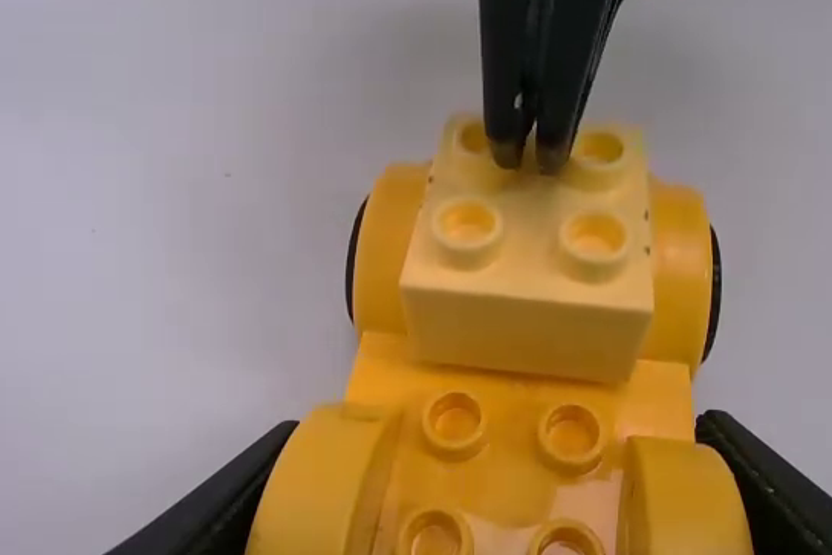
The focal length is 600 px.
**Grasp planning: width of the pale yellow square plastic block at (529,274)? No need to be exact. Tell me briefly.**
The pale yellow square plastic block at (529,274) measures 32 mm across.

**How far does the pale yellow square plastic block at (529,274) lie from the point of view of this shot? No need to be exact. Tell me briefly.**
The camera is separated from the pale yellow square plastic block at (529,274) by 79 mm.

